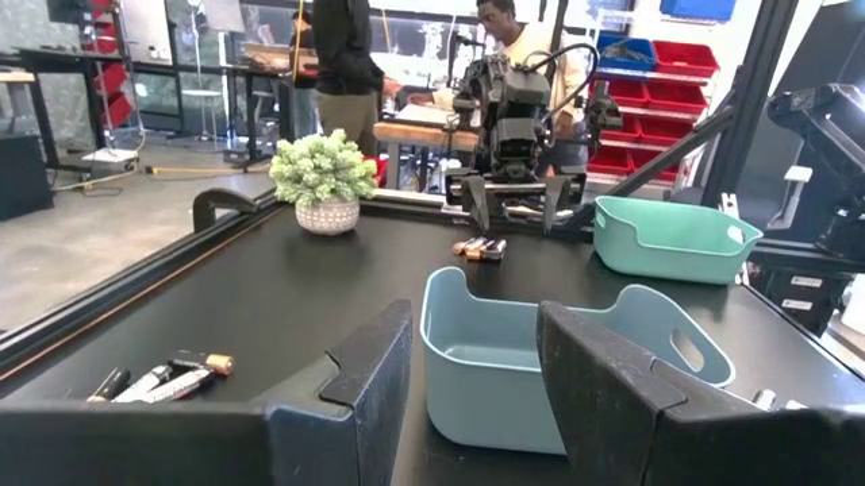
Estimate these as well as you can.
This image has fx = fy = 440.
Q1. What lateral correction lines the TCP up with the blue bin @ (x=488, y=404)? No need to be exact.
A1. 26 mm to the right.

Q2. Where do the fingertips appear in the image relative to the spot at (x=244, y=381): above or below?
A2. Above.

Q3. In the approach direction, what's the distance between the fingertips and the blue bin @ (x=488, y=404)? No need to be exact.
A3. 156 mm.

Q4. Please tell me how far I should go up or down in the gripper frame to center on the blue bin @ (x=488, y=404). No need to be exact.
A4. 154 mm down.

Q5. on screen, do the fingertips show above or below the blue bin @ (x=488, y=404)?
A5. Above.

